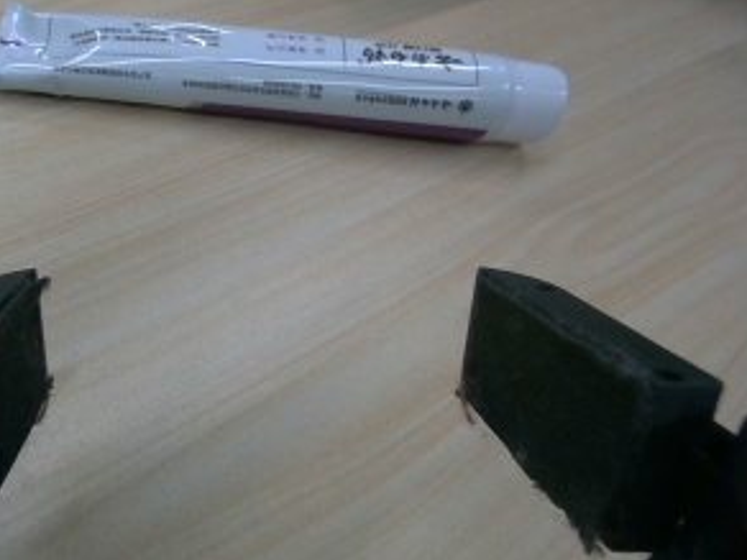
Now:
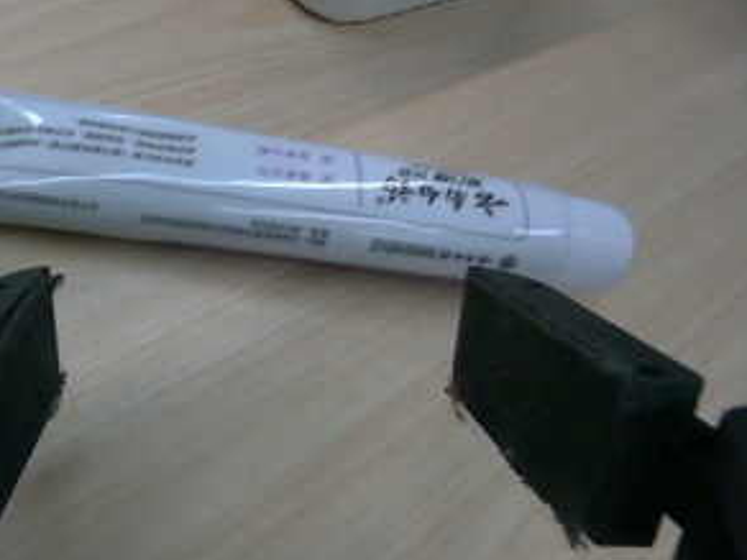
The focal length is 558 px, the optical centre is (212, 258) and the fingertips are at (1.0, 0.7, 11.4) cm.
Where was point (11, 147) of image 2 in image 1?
[87, 42]
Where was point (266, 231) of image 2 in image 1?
[275, 88]
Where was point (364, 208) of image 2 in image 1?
[348, 68]
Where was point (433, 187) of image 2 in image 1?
[402, 53]
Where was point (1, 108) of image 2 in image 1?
[77, 22]
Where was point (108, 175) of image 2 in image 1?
[157, 55]
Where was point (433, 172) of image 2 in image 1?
[402, 44]
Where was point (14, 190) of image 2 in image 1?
[90, 67]
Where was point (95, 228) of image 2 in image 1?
[150, 97]
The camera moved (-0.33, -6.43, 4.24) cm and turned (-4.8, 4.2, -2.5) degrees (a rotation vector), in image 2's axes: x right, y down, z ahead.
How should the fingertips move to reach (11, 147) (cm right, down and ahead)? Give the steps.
Same point in image 1: (87, 42)
Lens distortion: small
Corrected for the turn = (87, 42) rotated by (4.8, -4.2, 2.5) degrees = (49, -25)
Shift in y = -25 - 147 = -172 px
Pixels from centre = -25 - 258 = -283 px
Depth = (focal length * move down - pixels from centre * move ahead) / shift = (558 * (-6.43) - (-283) * 4.24) / (-172) = (-3587.94 - (-1199.92)) / (-172) = -2388.02 / (-172) = 13.9 cm
Right of the camera = (x - centre x) * depth / focal length = (11 - 212) * 13.9 / 558 = -5.0 cm
Down from the camera = (y - centre y) * depth / focal length = (147 - 258) * 13.9 / 558 = -2.8 cm
From the fingertips = (right, down, depth) - fingertips = (-5.0, -2.8, 13.9) - (1.0, 0.7, 11.4) = (-6.0, -3.5, 2.5) cm
Would closing now pinch that exact spot? no
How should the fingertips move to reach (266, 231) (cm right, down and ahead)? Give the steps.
Same point in image 1: (275, 88)
Lens distortion: small
Corrected for the turn = (275, 88) rotated by (4.8, -4.2, 2.5) degrees = (244, 39)
Shift in y = 39 - 231 = -192 px
Pixels from centre = 39 - 258 = -219 px
Depth = (focal length * move down - pixels from centre * move ahead) / shift = (558 * (-6.43) - (-219) * 4.24) / (-192) = (-3587.94 - (-928.56)) / (-192) = -2659.38 / (-192) = 13.9 cm
Right of the camera = (x - centre x) * depth / focal length = (266 - 212) * 13.9 / 558 = 1.3 cm
Down from the camera = (y - centre y) * depth / focal length = (231 - 258) * 13.9 / 558 = -0.7 cm
From the fingertips = (right, down, depth) - fingertips = (1.3, -0.7, 13.9) - (1.0, 0.7, 11.4) = (0.3, -1.4, 2.5) cm
Would closing now pinch that exact spot? no
